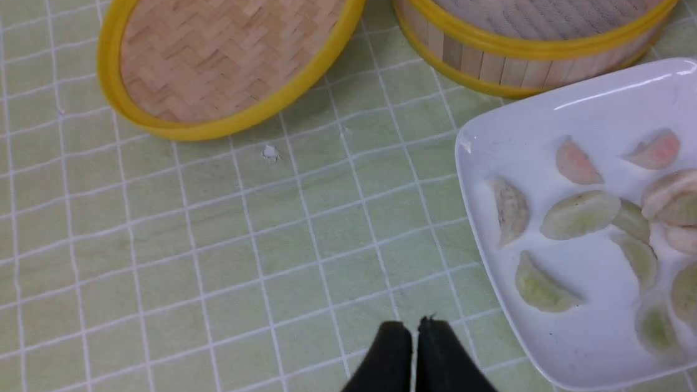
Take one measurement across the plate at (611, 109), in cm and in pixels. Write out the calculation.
Actual span ≈ 23.7 cm
Edge pixels: (590, 80), (681, 368)
Apparent span = √((681 − 590)² + (368 − 80)²) = 302 px
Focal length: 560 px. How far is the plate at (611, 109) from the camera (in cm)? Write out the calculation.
Depth = focal length × actual span / apparent span = 560 × 23.7 / 302 = 43.9 cm
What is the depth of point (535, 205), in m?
0.451
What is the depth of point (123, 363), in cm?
42.9
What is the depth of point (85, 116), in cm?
50.2
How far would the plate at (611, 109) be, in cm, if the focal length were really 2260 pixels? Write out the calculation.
Depth = focal length × actual span / apparent span = 2260 × 23.7 / 302 = 177.4 cm
